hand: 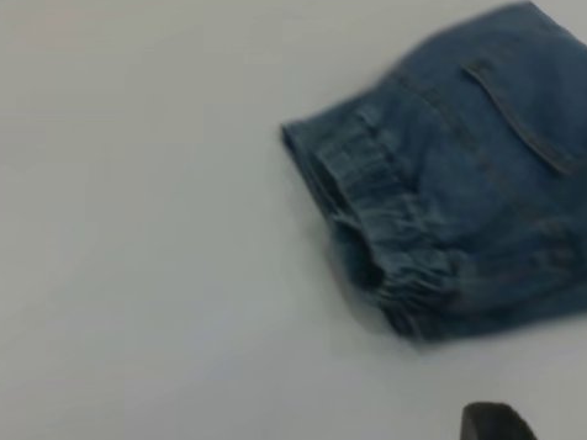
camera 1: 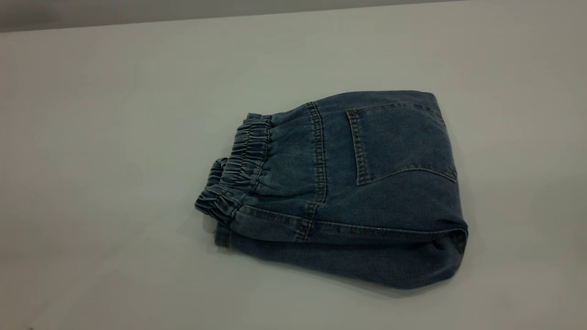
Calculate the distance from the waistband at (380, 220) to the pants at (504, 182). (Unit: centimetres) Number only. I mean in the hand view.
9.3
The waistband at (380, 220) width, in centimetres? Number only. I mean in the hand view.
5.8
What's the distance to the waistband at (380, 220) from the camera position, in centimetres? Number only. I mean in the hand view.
48.7
